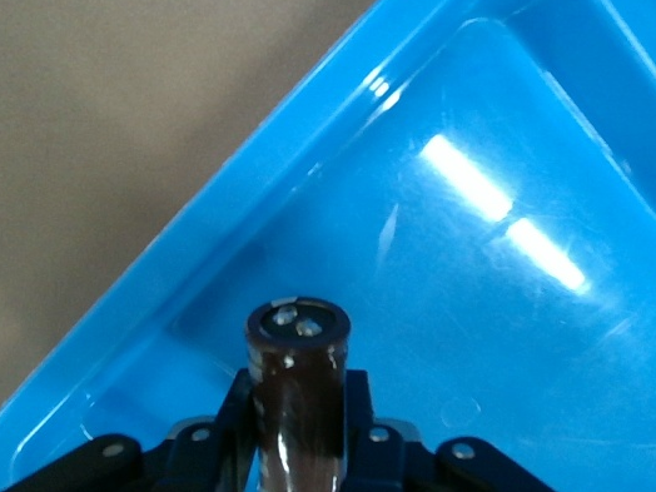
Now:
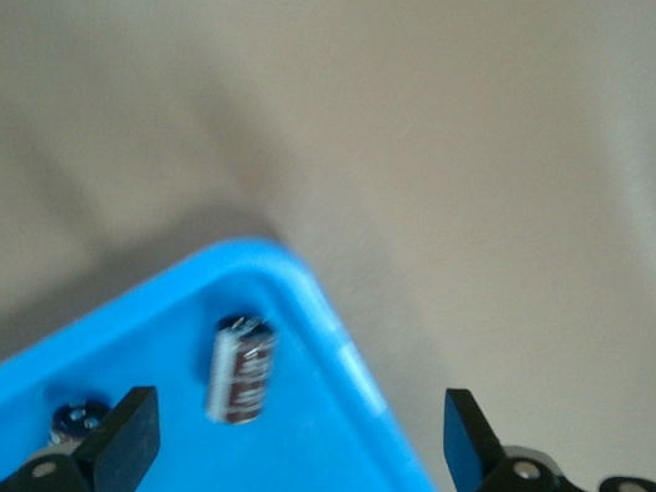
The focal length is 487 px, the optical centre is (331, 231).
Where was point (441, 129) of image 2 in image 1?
out of view
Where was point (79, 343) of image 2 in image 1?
[280, 152]
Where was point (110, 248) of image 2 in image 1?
[277, 32]
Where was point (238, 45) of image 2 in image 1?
out of view
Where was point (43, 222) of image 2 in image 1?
[175, 14]
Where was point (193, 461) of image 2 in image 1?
[459, 332]
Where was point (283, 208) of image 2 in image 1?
out of view
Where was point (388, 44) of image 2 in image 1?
out of view
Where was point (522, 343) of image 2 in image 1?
out of view
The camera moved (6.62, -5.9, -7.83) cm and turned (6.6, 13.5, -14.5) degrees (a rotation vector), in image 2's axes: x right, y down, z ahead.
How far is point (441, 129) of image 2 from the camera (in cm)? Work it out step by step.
In image 1: out of view, so can't triangulate
Depth ~ 25.2 cm
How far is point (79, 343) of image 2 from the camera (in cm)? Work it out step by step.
In image 1: (280, 152)
Lens distortion: small
Corrected for the turn = (280, 152) rotated by (-6.6, -13.5, 14.5) degrees = (177, 181)
Shift in y = 181 - 343 = -162 px
Pixels from centre = 181 - 231 = -50 px
Depth = (focal length * move down - pixels from centre * move ahead) / shift = (487 * (-5.9) - (-50) * (-7.83)) / (-162) = (-2873.3 - 391.5) / (-162) = -3264.8 / (-162) = 20.2 cm
